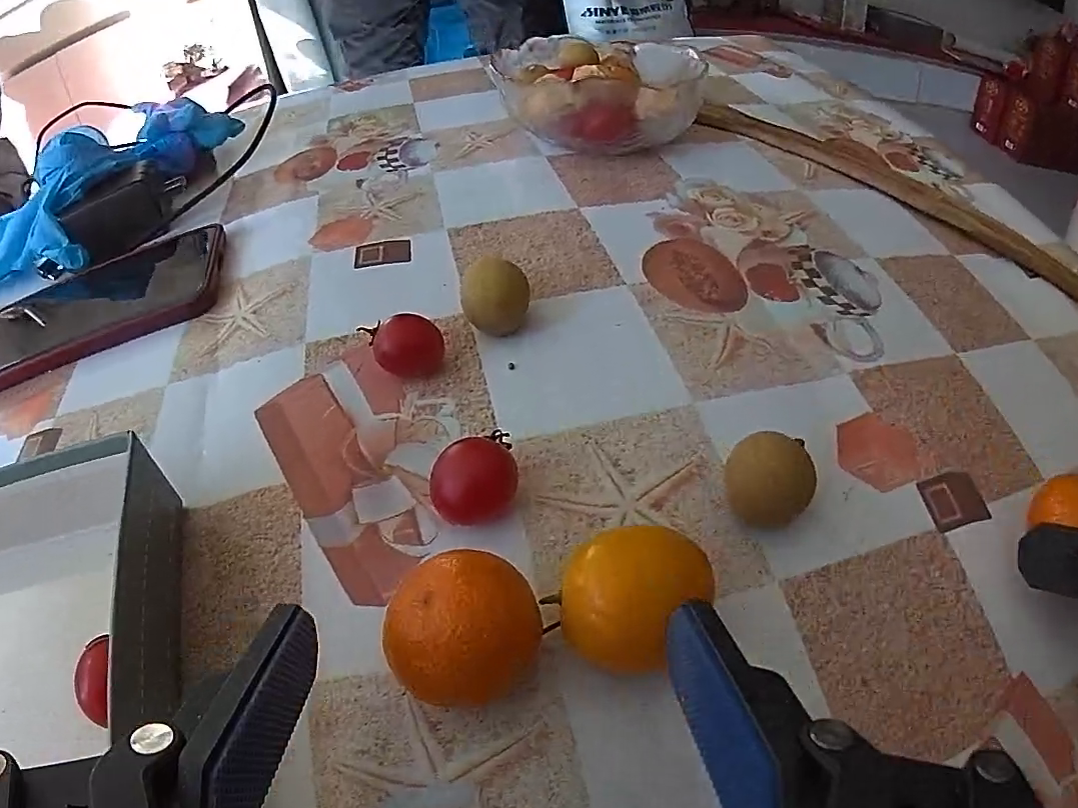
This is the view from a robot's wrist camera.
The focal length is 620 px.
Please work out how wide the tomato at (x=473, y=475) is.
About 2.4 centimetres
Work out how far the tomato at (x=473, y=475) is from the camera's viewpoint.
About 16.1 centimetres
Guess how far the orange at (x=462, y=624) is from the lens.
About 12.3 centimetres
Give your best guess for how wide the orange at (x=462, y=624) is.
About 3.3 centimetres
